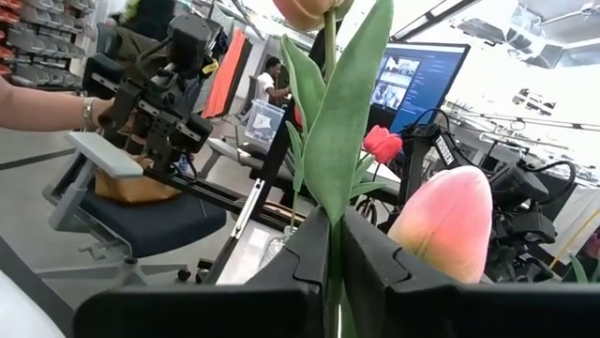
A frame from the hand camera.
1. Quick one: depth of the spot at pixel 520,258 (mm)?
~473 mm.
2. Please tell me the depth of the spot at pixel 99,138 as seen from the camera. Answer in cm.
~91.5 cm.
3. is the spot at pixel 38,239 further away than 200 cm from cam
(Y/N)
N.
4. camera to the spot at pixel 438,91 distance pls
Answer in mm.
~989 mm.
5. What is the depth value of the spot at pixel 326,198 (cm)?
~10.1 cm.
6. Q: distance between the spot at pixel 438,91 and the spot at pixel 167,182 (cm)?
~86.2 cm.
